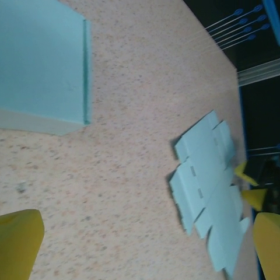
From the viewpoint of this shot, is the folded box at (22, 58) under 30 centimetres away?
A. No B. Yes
B. Yes
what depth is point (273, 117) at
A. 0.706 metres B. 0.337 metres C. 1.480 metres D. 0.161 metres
A. 0.706 metres
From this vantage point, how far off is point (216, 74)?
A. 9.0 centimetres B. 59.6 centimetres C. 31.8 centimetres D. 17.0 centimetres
B. 59.6 centimetres
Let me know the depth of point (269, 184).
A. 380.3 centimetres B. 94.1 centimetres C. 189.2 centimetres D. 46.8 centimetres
D. 46.8 centimetres
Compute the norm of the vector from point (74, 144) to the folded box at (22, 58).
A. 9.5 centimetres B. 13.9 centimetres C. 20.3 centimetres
A. 9.5 centimetres
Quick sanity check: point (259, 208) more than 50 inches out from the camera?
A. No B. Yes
A. No
